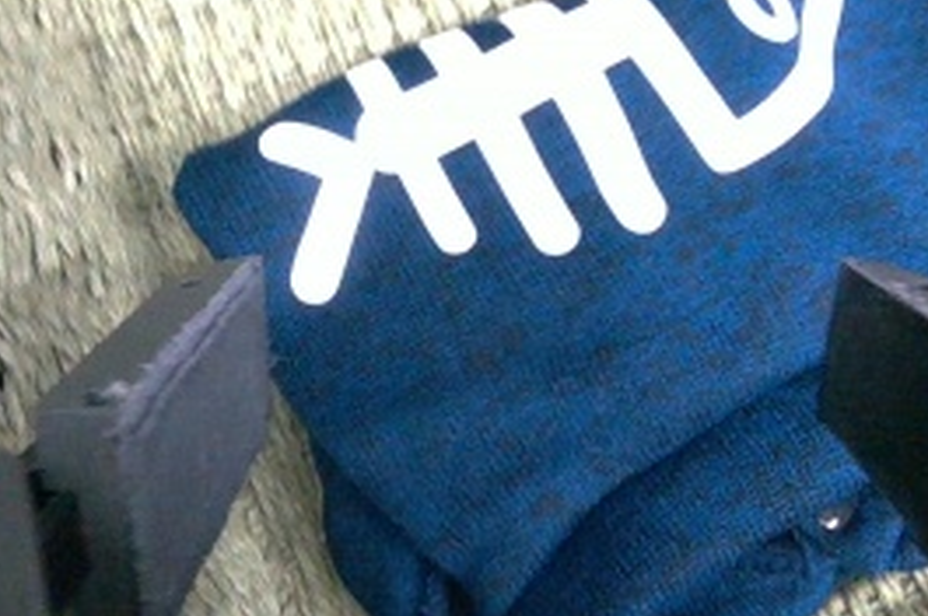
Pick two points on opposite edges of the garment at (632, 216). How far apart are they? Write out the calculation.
Actual span: about 14.9 cm
Opposite edges: (533, 4), (814, 607)
Span in the image = sqrt((814 - 533)^2 + (607 - 4)^2) = 665 px
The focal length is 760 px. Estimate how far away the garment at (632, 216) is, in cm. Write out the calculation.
Distance from the camera = focal length * actual span / span in the image = 760 * 14.9 / 665 = 17.0 cm
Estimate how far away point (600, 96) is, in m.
0.165
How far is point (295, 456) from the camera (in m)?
0.205
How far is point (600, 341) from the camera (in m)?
0.161
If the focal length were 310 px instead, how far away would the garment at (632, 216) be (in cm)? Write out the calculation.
Distance from the camera = focal length * actual span / span in the image = 310 * 14.9 / 665 = 6.9 cm
